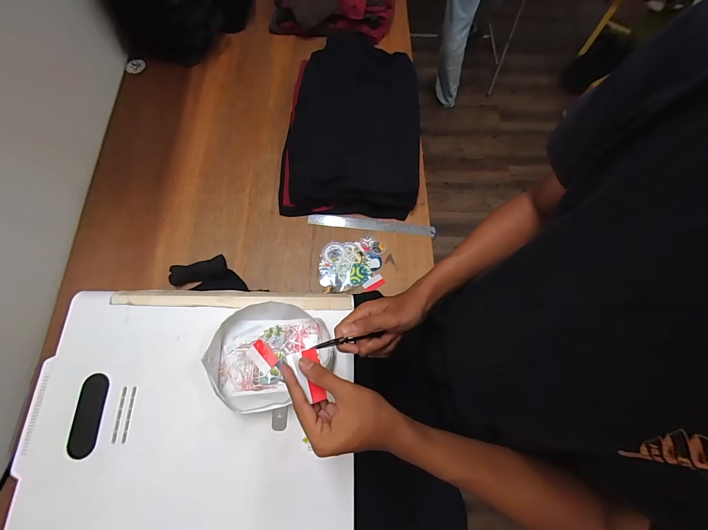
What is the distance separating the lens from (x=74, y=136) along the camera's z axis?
82.8 cm

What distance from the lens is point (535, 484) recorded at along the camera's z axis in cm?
32.3

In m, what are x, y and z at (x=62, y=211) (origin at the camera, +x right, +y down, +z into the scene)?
(-0.831, -0.152, 0.879)

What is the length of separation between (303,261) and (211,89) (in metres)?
0.601

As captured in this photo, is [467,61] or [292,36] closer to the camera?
[292,36]

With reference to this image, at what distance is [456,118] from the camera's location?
189.0 cm

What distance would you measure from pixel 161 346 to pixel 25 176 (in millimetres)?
691

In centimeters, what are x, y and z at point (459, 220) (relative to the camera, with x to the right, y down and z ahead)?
(57.2, -24.1, 168.0)

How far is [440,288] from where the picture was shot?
431 millimetres

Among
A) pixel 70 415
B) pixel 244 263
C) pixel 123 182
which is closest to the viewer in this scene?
pixel 70 415

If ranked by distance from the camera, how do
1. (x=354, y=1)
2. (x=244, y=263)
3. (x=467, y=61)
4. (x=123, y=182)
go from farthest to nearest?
(x=467, y=61), (x=354, y=1), (x=123, y=182), (x=244, y=263)

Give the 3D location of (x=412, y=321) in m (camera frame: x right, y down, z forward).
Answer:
(0.076, 0.074, 0.402)

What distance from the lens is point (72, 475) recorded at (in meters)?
0.466

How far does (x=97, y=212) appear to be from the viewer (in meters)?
0.816

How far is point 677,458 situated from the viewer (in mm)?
182

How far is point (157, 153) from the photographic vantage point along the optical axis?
0.864 meters

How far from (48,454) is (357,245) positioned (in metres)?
0.656

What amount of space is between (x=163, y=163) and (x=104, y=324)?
1.678 feet

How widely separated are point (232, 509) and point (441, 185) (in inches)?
65.56

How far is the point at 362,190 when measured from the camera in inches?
29.71

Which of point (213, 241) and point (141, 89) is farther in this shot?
point (141, 89)

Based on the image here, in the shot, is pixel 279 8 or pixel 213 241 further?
pixel 279 8

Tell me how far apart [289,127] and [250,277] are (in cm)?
43.6
